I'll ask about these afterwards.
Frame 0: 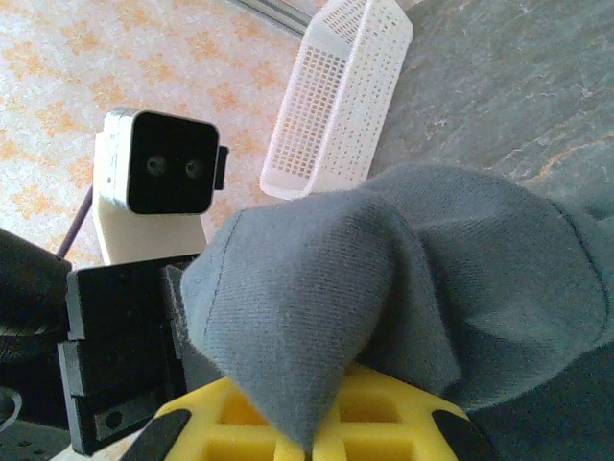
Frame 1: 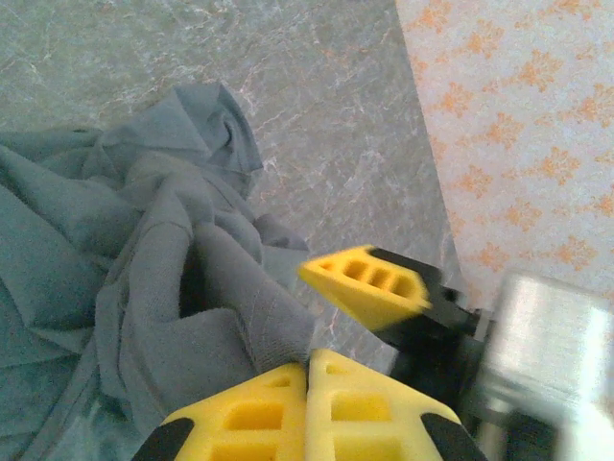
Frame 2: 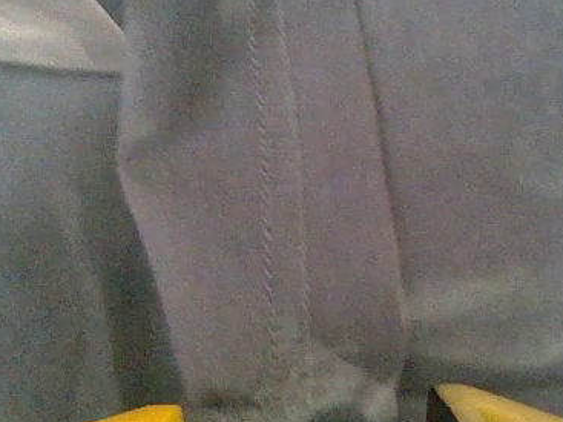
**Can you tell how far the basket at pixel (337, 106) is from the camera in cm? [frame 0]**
50.3

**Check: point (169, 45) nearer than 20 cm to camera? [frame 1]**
no

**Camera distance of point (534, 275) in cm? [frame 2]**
9.6

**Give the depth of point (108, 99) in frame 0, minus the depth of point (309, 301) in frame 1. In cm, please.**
24.1

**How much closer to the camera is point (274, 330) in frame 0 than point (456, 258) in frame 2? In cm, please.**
3.8

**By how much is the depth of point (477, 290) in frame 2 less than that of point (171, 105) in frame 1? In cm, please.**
17.5

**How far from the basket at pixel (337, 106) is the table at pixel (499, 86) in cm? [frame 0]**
19.7

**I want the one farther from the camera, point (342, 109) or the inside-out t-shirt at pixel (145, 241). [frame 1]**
point (342, 109)

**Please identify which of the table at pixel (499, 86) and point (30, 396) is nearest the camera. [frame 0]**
point (30, 396)

